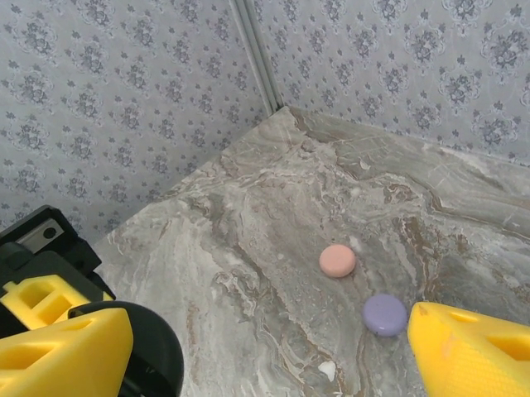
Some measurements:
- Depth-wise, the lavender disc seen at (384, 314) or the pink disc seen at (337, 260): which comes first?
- The lavender disc.
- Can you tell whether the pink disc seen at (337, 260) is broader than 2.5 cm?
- Yep.
